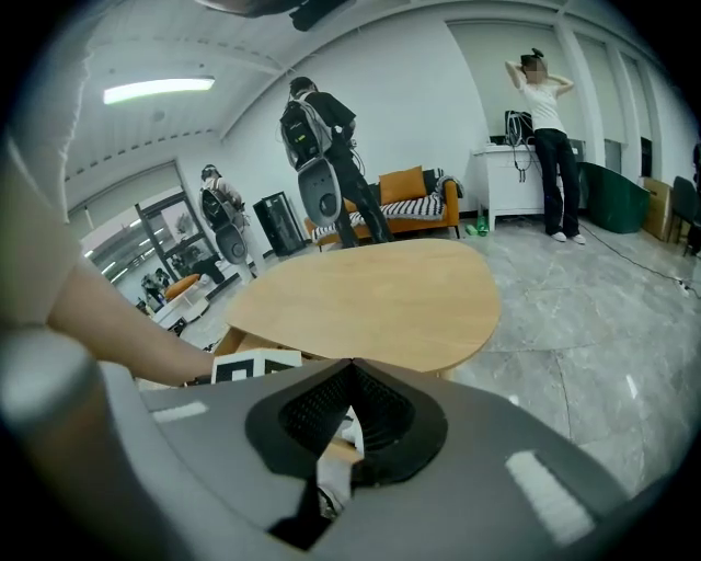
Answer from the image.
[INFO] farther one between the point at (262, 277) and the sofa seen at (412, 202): the sofa seen at (412, 202)
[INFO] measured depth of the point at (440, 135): 134.7 cm
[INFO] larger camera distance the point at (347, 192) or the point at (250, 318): the point at (347, 192)
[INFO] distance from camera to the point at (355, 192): 109.5 cm
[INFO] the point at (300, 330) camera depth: 36.6 cm
